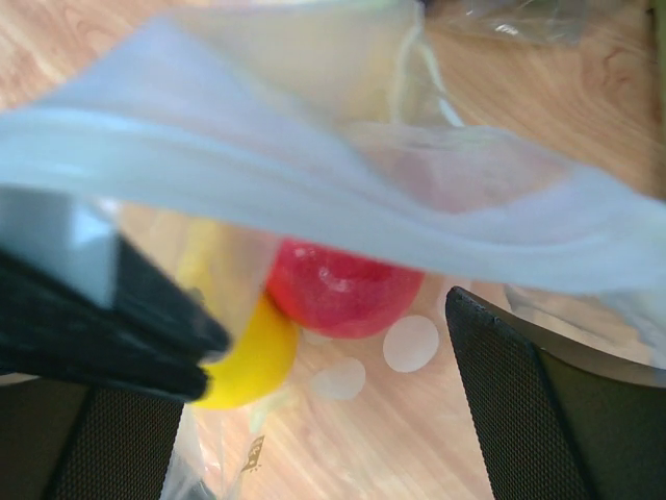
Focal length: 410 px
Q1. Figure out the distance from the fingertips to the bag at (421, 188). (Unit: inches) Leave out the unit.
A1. 4.4

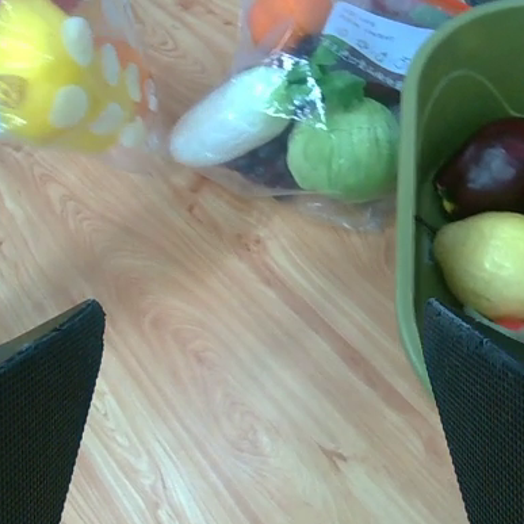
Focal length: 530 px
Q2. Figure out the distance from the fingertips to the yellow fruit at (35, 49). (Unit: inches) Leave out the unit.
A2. 9.2

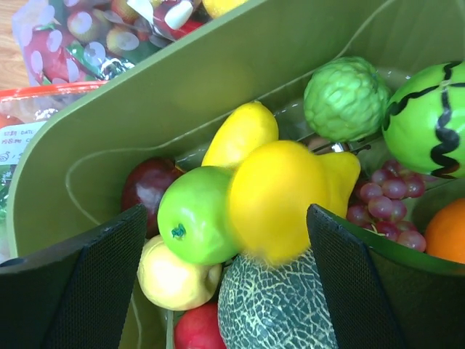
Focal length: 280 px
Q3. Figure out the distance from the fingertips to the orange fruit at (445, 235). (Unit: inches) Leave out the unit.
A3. 6.9

